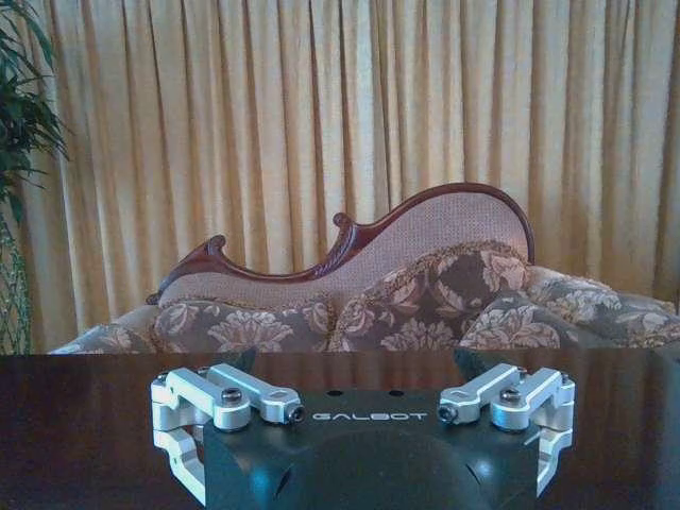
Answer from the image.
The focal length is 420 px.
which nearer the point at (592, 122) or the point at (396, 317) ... point at (396, 317)
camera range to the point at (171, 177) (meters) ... 2.38
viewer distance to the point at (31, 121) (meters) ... 1.86
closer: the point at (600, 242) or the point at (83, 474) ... point at (83, 474)
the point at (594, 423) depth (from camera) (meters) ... 0.45
